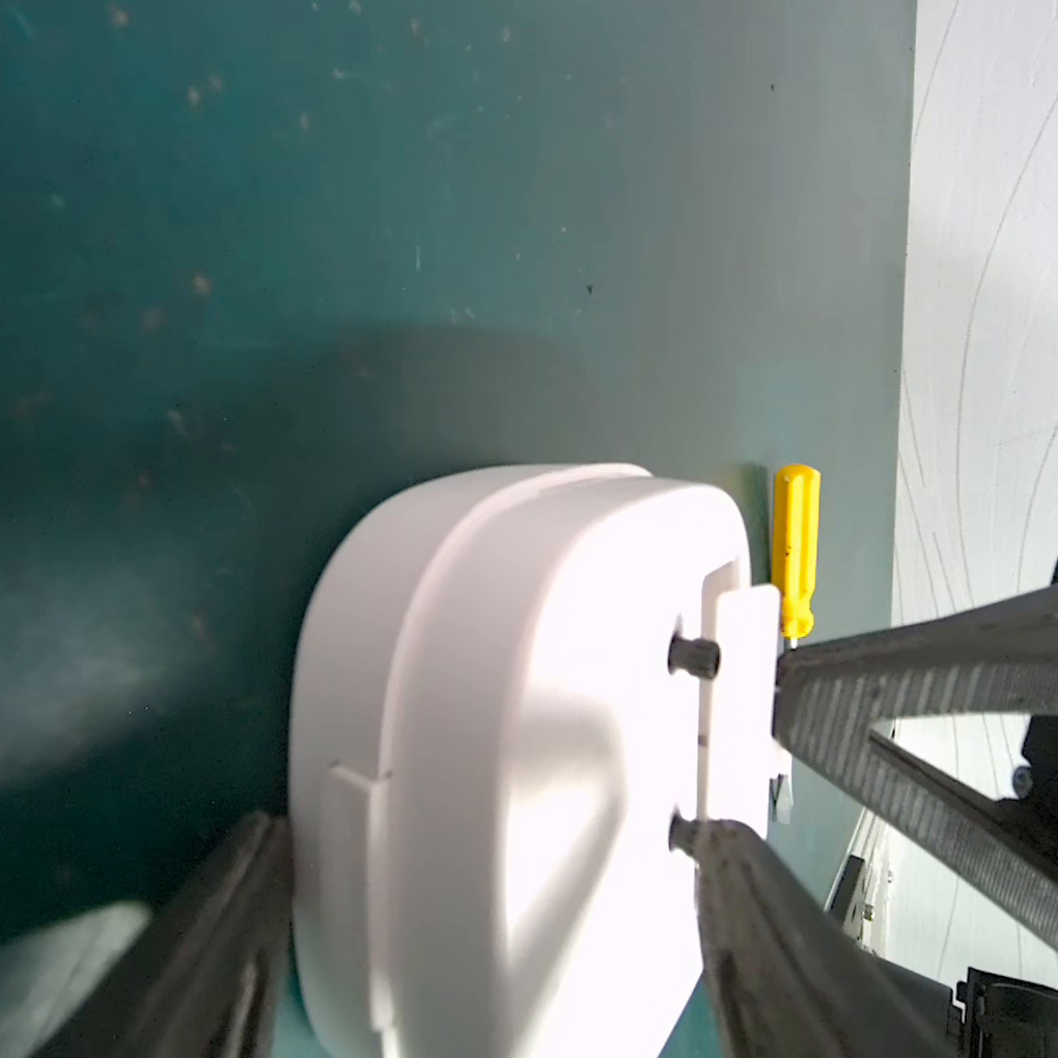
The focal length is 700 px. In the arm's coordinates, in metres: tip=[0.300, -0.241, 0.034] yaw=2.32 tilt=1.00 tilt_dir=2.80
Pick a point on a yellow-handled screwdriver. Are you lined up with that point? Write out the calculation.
Yellow-handled screwdriver: pixel (797, 481)
Where the gripper would land if lowered vertically: (496, 861)
Offset right in the picture ≈ 0.212 m
Offset up in the picture ≈ 0.032 m
Picture right, in the arm's axes = (cos(yaw), sin(yaw)) = (cos(2.32), sin(2.32)) = (-0.681, 0.732)
Picture up, in the arm's axes = (-sin(yaw), cos(yaw)) = (-0.732, -0.681)
Move = offset right × picture right + offset up × picture up = 0.212 × (-0.681, 0.732) + 0.032 × (-0.732, -0.681) = (-0.168, 0.133) m
New position = tip + move = (0.300, -0.241) + (-0.168, 0.133) = (0.132, -0.108) m
Length of the move = √((-0.168)² + 0.133²) = 0.214 m
Lined up (within 0.02 m)? 0.214 ≥ 0.02, so no
